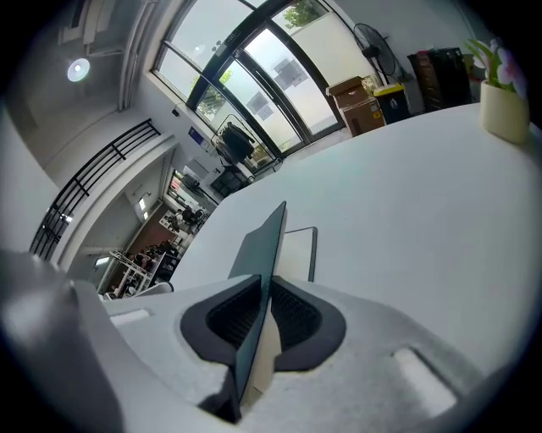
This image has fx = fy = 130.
What's the depth of pixel [242, 216] in this frame? Reply in plain English.

Approximately 36 cm.

Distance of pixel [348, 138] from the lens? Reply in plain English.

About 159 cm from the camera.

Distance between pixel [301, 117] and pixel [346, 238] please
Reply in plain English.

269 cm

